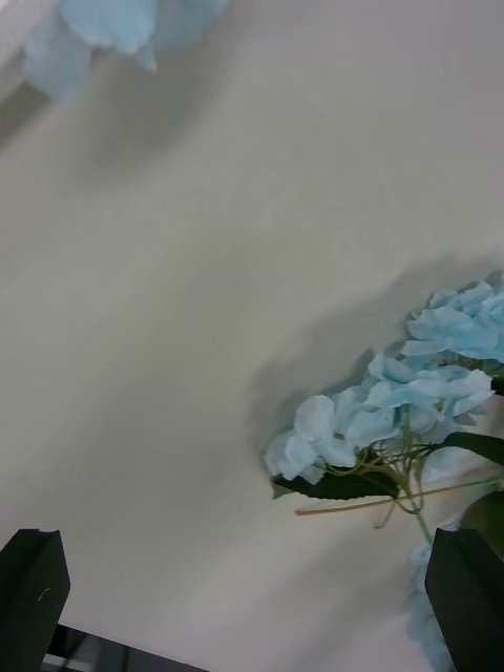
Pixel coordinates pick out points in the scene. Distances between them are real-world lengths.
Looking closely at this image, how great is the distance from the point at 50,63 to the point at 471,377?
0.898 ft

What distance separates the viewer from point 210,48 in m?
0.21

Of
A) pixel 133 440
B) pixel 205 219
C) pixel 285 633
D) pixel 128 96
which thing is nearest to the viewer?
pixel 128 96

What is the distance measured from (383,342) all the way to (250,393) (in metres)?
0.11

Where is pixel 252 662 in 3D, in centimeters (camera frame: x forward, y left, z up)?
(47.3, -0.3, -38.0)

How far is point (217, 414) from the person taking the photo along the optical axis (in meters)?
0.31

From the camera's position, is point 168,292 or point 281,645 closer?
point 168,292

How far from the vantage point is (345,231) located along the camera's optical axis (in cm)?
27.8

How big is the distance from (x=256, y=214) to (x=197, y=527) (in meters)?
0.27

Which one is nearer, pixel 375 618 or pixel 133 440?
pixel 133 440

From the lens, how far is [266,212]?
0.26 meters

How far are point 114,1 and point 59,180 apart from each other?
11.9 centimetres

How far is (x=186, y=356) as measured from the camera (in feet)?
0.93

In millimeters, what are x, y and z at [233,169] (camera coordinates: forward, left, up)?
(240, 9, 98)

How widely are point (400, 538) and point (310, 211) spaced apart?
381 mm

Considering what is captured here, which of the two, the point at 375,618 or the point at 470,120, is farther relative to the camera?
the point at 375,618

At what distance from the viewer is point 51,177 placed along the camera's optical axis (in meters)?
0.21

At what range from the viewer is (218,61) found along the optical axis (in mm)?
216

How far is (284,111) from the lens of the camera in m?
0.23

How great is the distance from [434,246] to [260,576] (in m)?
0.35

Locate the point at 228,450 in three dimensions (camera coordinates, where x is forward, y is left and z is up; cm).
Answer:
(32.8, 1.7, -9.2)

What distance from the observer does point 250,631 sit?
1.463 feet

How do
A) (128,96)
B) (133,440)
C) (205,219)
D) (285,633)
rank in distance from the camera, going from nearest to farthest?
(128,96), (205,219), (133,440), (285,633)
